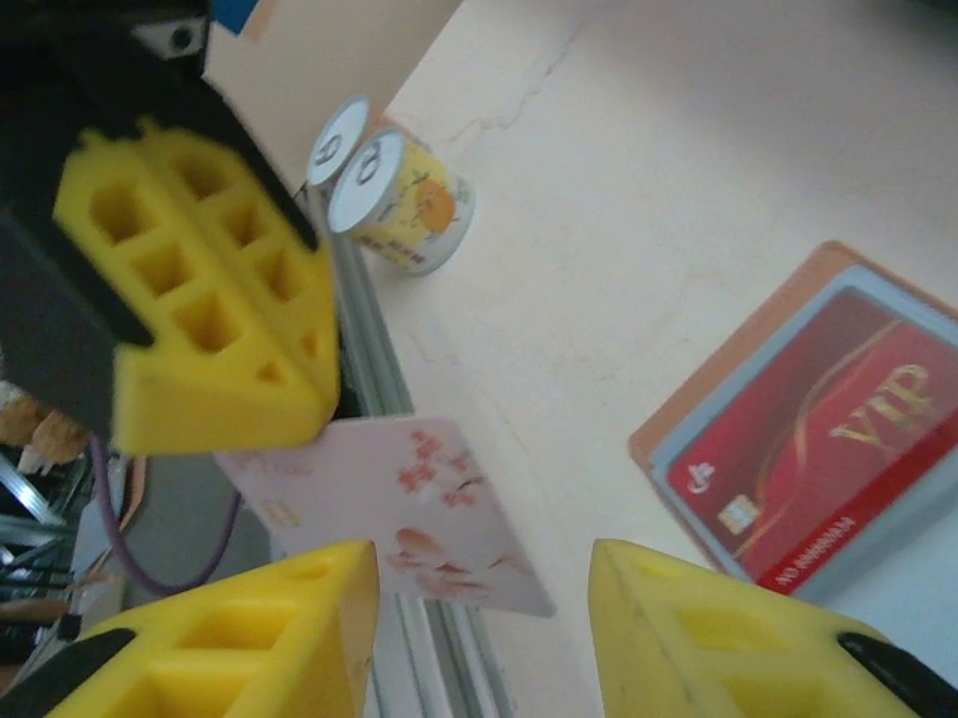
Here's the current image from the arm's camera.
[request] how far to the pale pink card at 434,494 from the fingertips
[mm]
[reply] 26 mm.
